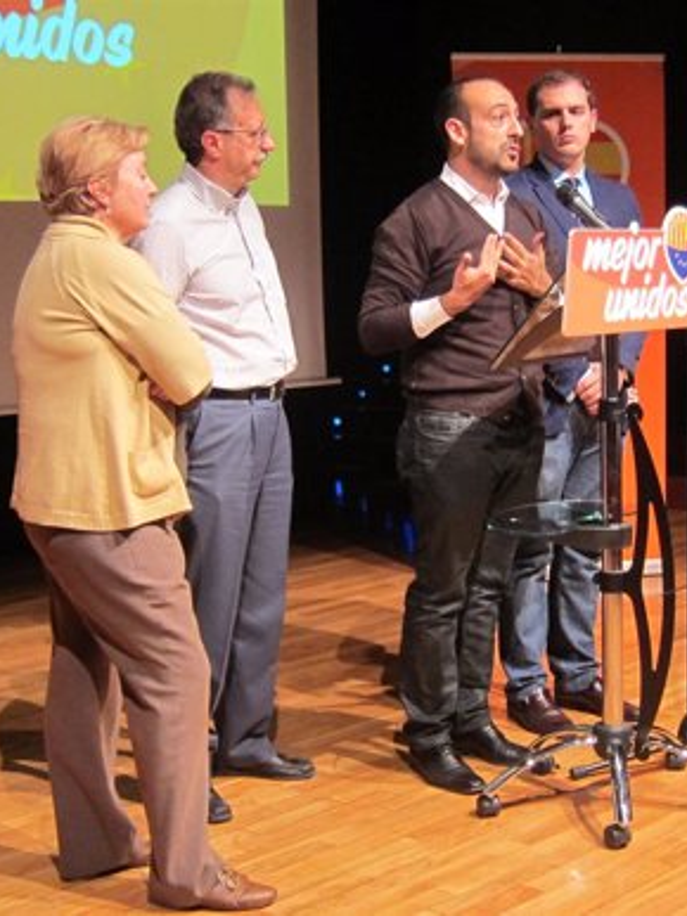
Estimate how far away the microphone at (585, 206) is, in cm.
381.1
